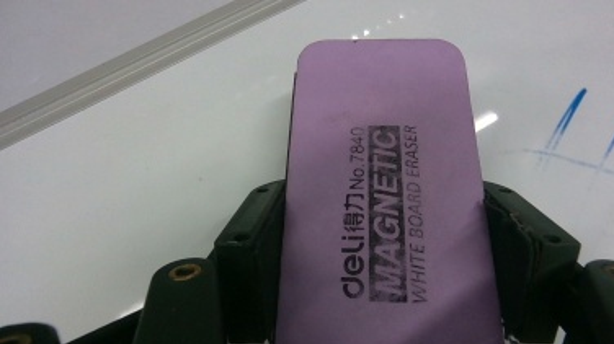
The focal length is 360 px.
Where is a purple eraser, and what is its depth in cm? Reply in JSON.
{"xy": [387, 323], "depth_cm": 7.3}
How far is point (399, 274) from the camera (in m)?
0.076
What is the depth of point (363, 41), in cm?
9.9
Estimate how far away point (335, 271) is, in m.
0.077
